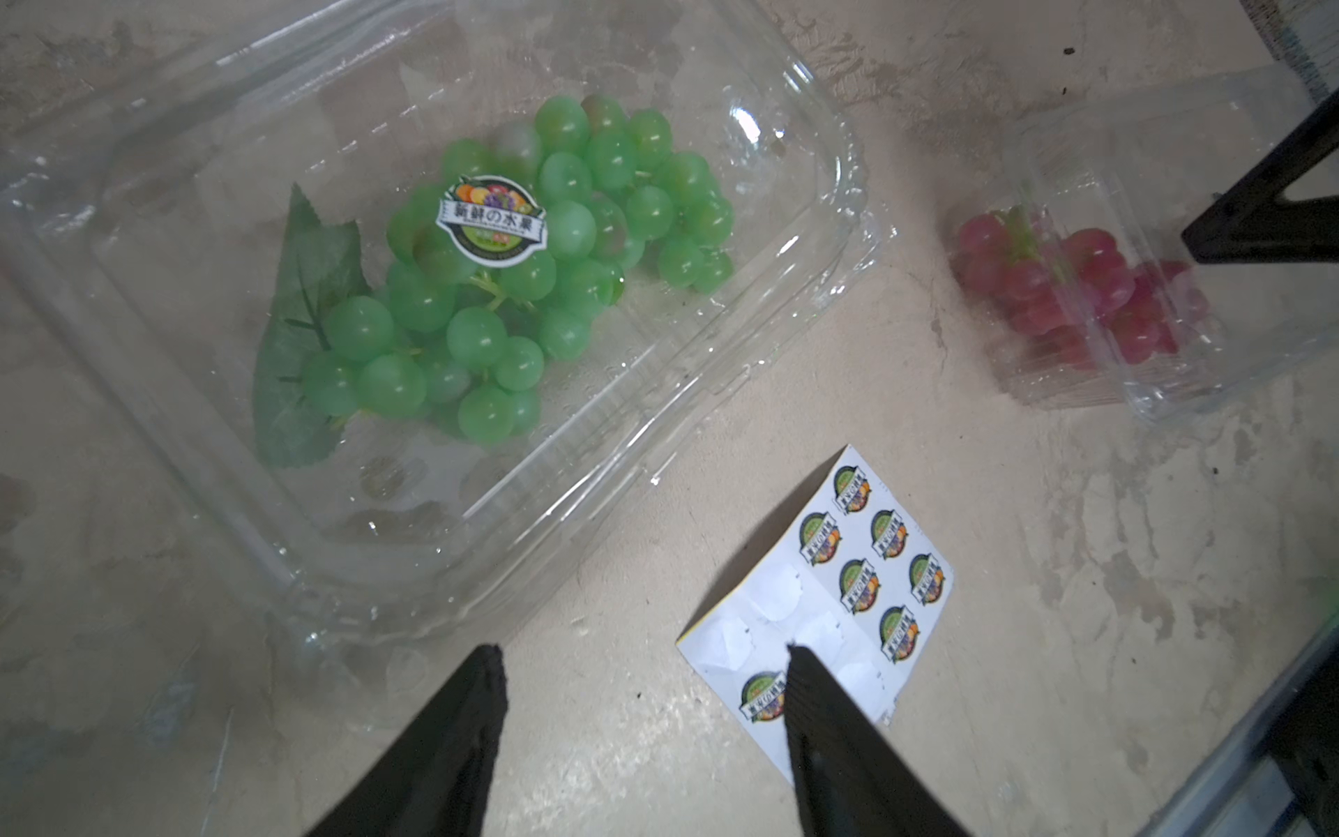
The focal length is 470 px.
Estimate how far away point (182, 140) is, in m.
0.18
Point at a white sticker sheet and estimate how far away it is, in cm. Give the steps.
Position in the image: (833, 579)
Endpoints: (760, 560), (902, 688)
Apparent size = √((902 - 760)² + (688 - 560)²) = 191 px
True size ≈ 8.1 cm
Depth = focal length · true size / apparent size = 470 · 8.1 / 191 = 19.9 cm
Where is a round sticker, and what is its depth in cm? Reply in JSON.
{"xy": [491, 220], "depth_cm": 11.1}
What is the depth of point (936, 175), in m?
0.26
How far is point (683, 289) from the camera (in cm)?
21.1
